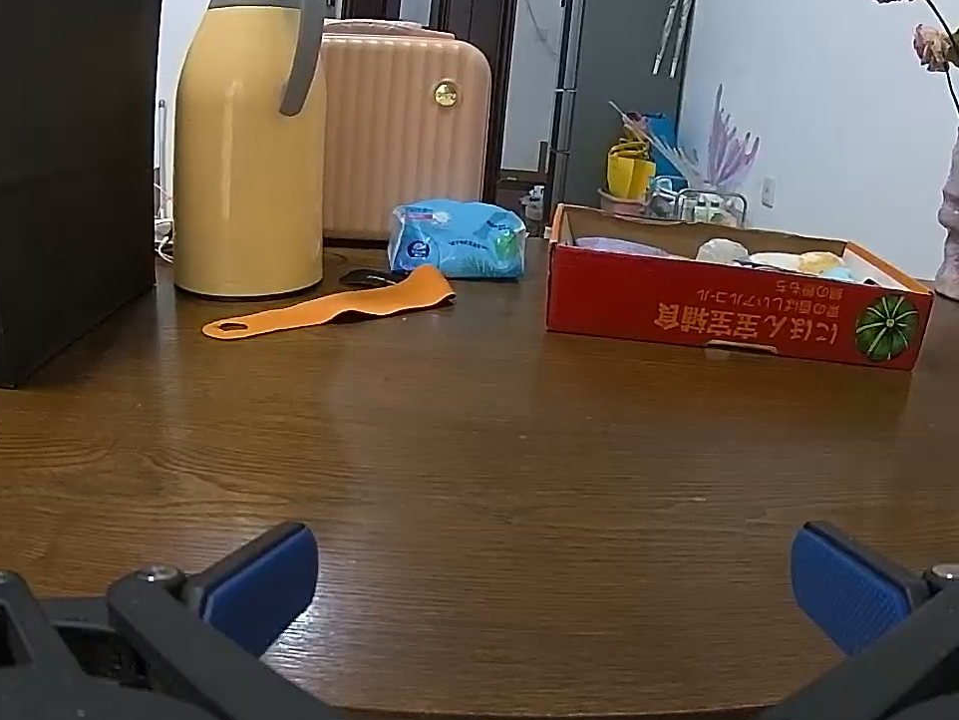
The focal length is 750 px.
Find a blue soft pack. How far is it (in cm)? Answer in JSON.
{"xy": [457, 241], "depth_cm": 71.3}
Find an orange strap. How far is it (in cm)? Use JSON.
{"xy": [328, 308], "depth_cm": 58.6}
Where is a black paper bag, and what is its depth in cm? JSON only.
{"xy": [18, 120], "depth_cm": 35.6}
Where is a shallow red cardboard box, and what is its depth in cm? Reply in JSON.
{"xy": [736, 319], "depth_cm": 58.5}
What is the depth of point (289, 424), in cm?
39.5
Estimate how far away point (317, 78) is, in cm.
59.5
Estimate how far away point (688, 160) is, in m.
3.046
